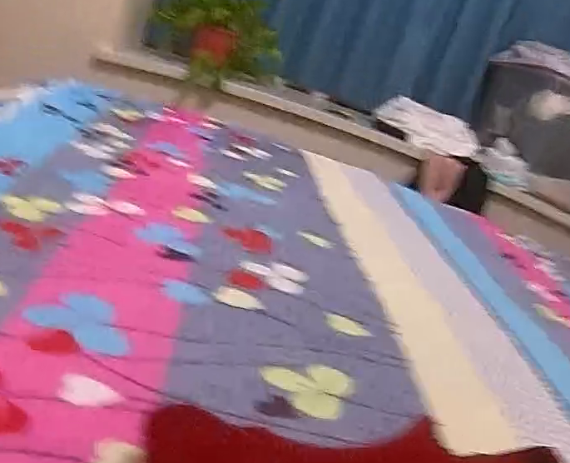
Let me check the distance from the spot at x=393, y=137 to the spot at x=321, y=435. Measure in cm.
Straight line: 175 centimeters.
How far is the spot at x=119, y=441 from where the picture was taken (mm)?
About 304 millimeters.
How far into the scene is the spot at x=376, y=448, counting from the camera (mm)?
348 millimeters.
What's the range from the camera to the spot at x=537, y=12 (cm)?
About 245 centimeters.
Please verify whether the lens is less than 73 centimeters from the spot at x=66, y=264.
Yes
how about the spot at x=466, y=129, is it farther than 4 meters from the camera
No
